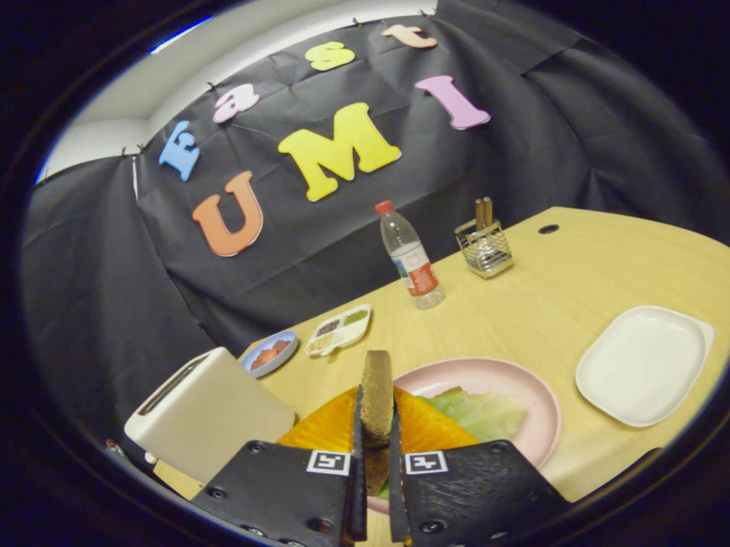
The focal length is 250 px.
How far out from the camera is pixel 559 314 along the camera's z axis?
235 millimetres

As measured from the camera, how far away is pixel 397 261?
1.427 ft

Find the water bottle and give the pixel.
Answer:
[411,258]

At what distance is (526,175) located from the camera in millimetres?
672

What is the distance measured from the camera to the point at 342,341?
0.46 metres

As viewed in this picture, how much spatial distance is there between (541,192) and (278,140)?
0.99 m

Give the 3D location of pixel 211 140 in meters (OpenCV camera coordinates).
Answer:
(-0.679, -0.649, 0.729)

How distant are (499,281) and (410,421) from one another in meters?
0.39

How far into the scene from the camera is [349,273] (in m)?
0.82

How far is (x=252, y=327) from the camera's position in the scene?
2.886ft

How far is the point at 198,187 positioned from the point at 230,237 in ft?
1.07

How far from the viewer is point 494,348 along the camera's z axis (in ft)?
0.85

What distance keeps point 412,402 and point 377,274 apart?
71.0 cm

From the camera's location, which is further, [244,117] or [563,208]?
[244,117]

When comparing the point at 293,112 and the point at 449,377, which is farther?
the point at 293,112

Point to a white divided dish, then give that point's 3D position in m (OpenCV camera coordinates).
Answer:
(339,330), at (-0.057, 0.141, 0.520)

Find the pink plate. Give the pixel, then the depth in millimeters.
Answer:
[538, 395], 141 millimeters

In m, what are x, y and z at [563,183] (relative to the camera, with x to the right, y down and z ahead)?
(0.740, -0.405, 0.635)

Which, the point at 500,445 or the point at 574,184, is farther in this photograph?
the point at 574,184

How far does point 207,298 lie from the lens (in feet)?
2.79

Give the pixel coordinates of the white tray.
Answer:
(641,365)
